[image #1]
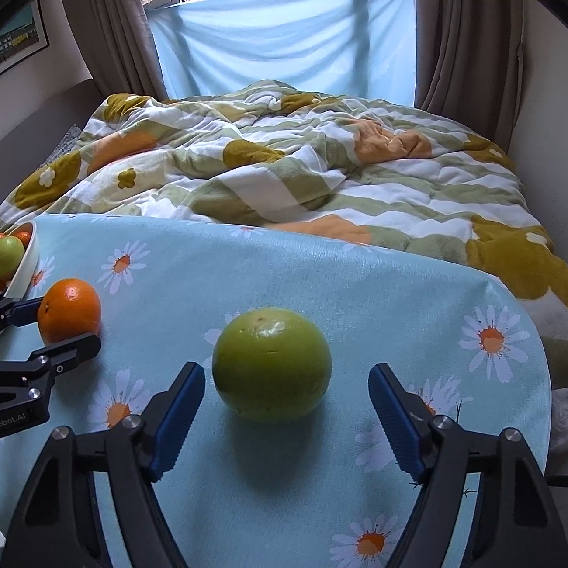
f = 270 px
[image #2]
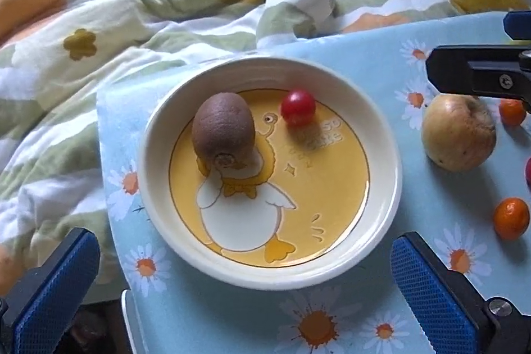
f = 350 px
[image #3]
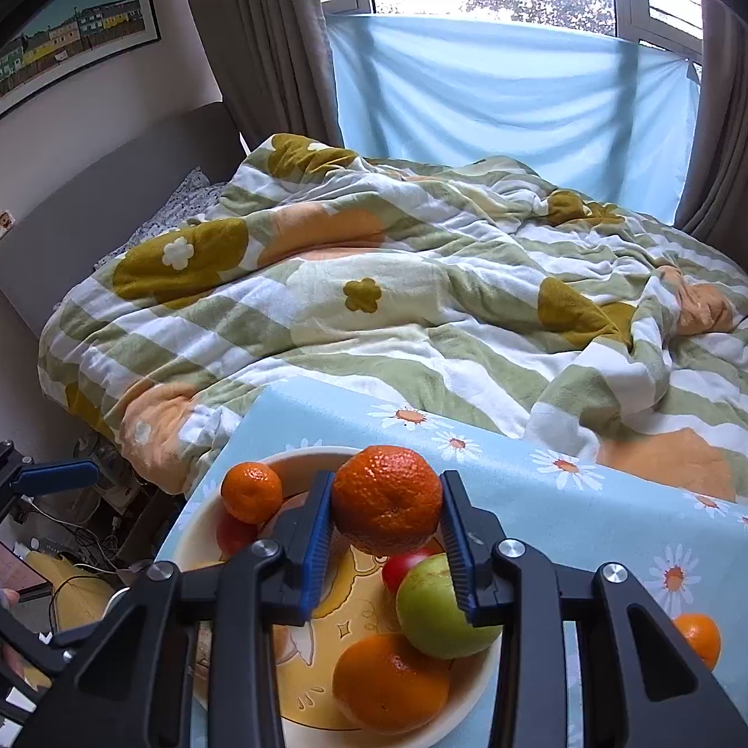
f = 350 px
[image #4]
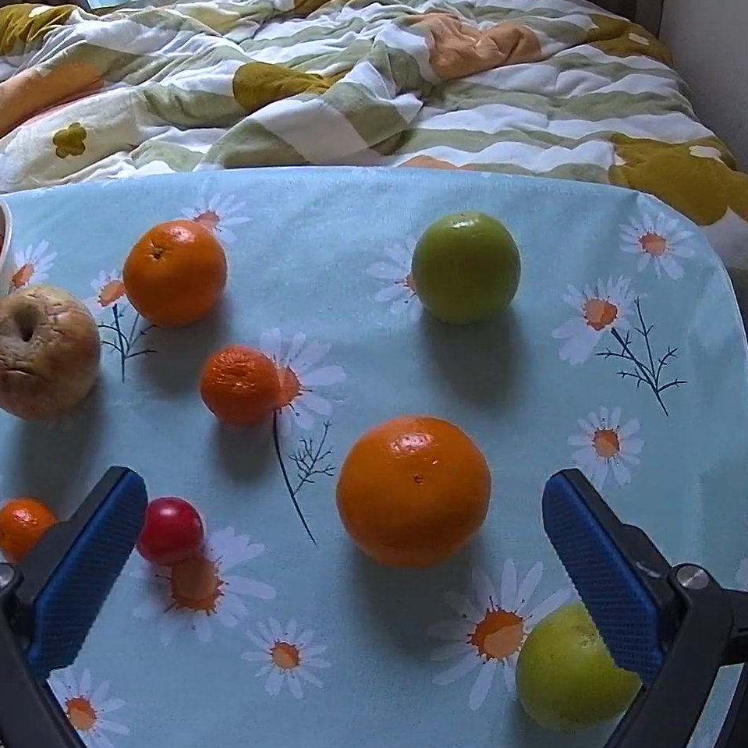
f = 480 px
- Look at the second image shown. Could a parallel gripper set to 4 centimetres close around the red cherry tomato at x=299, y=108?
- Yep.
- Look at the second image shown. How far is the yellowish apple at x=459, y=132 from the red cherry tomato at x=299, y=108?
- Going straight from the yellowish apple at x=459, y=132 to the red cherry tomato at x=299, y=108 covers 13.6 centimetres.
